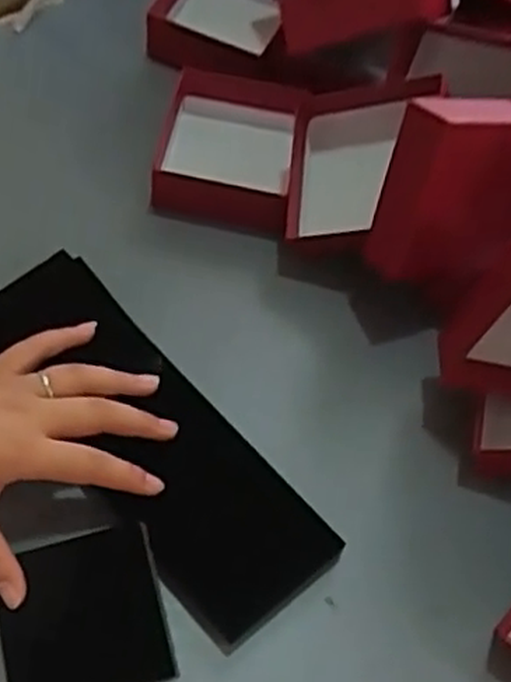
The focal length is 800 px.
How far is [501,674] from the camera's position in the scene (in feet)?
1.34

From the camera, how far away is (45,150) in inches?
23.61

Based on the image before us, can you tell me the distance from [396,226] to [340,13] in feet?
0.55

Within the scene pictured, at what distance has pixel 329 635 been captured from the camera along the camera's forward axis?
1.358 ft

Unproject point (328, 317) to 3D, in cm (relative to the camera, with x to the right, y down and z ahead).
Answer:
(4.4, -1.1, 52.9)

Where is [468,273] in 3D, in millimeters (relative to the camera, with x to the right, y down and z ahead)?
(120, -34, 496)

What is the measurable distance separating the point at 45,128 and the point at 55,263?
0.489 feet

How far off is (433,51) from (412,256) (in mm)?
129

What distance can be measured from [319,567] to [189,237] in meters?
0.24

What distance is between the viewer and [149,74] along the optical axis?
626 millimetres

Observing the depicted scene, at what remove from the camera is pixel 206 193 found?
53.5 cm

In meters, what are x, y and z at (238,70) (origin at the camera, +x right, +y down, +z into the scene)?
(-0.015, -0.177, 0.600)

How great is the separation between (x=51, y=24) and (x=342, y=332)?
0.33m

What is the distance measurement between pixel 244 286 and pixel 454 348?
148 mm

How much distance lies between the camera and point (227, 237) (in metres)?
0.55

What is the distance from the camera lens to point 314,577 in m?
0.42

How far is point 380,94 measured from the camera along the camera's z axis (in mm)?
540

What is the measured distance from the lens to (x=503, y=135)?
465mm
